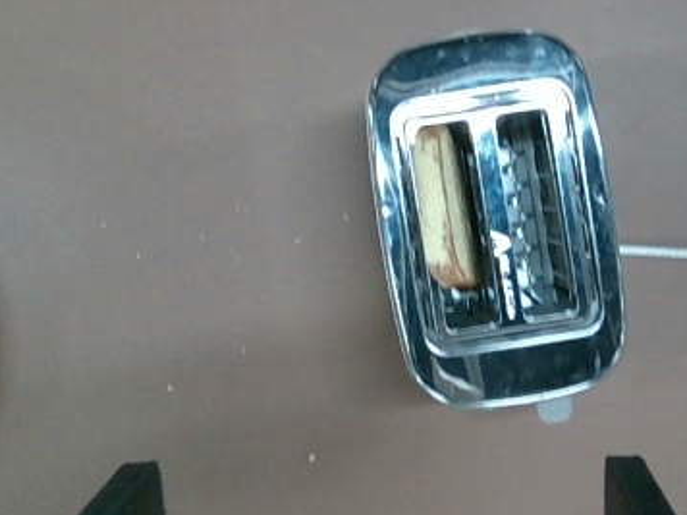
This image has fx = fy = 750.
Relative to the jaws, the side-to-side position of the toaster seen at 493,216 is 5.2 centimetres to the right.
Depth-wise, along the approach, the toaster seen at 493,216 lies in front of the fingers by 32.9 centimetres.
